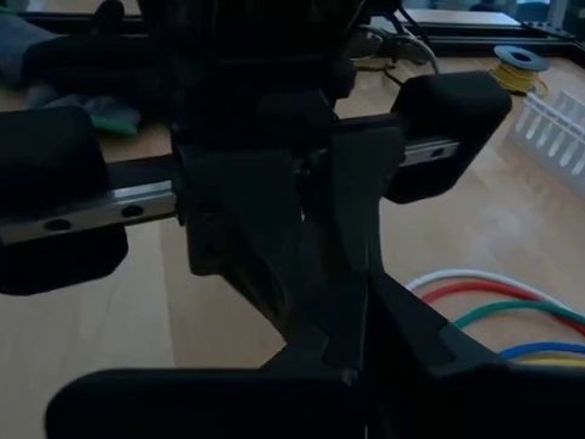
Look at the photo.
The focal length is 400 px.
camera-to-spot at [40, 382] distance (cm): 19.2
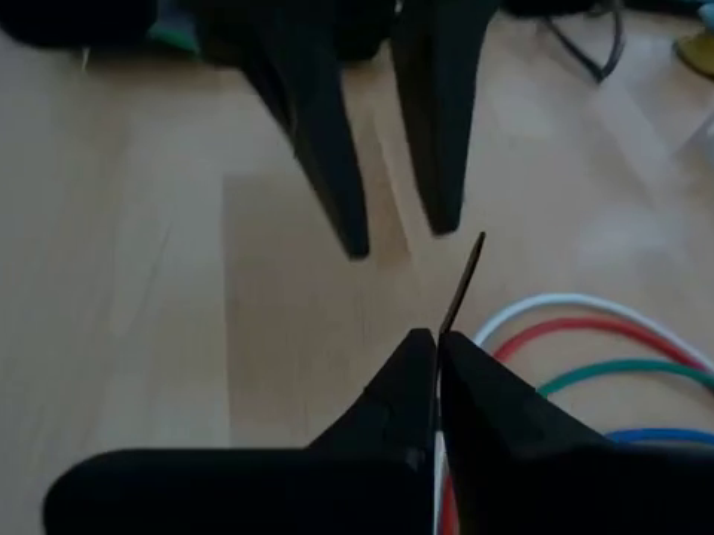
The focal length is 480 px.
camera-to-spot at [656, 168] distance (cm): 32.1
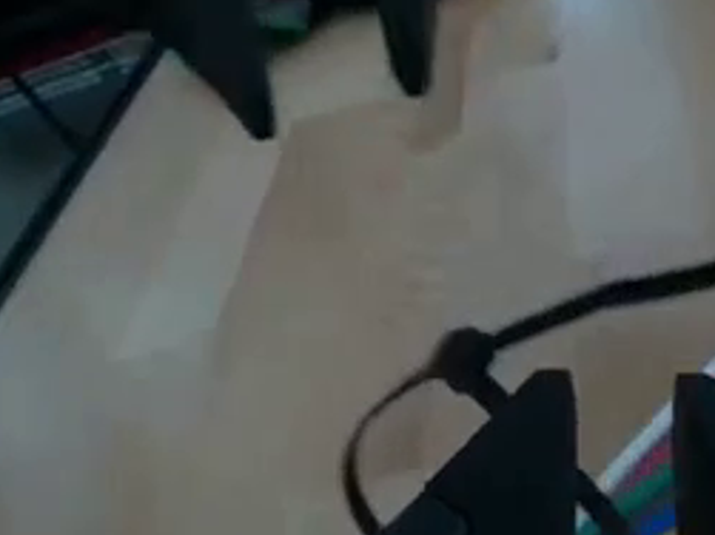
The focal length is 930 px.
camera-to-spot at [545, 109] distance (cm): 35.9
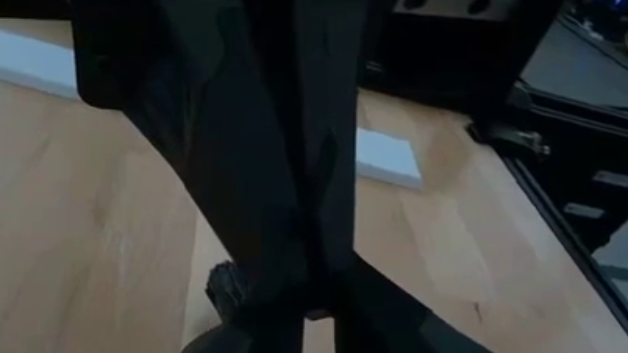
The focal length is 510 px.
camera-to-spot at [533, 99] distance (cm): 54.1
